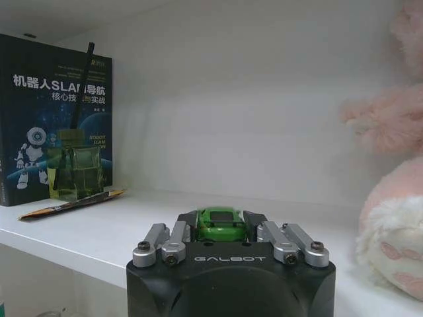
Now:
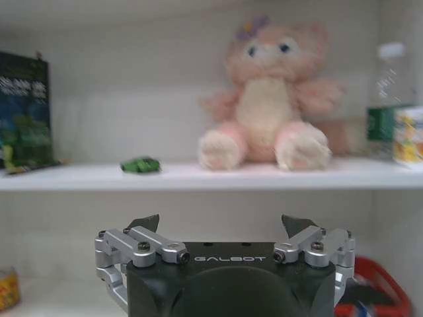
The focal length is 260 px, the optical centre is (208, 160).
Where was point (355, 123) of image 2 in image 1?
out of view
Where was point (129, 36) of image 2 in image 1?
[214, 8]
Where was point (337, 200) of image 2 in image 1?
out of view
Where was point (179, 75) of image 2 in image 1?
[293, 64]
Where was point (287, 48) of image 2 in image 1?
out of view
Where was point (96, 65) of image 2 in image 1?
[167, 57]
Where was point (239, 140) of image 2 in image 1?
out of view
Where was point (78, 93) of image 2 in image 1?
[143, 97]
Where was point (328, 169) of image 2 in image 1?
out of view
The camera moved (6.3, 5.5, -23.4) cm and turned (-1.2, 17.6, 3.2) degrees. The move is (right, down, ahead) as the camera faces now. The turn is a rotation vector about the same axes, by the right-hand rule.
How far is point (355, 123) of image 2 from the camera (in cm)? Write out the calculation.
In image 1: out of view, so can't triangulate
Depth by eye ≈ 48.0 cm
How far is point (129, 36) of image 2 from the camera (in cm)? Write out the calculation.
In image 1: (214, 8)
Lens distortion: small
Corrected for the turn = (214, 8) rotated by (1.2, -17.6, -3.2) degrees = (122, -5)
Shift in y = -5 - 36 = -41 px
Pixels from centre = -5 - 160 = -165 px
Depth = (focal length * move down - pixels from centre * move ahead) / shift = (260 * 5.5 - (-165) * (-23.4)) / (-41) = (1430 - 3861) / (-41) = -2431 / (-41) = 59.3 cm
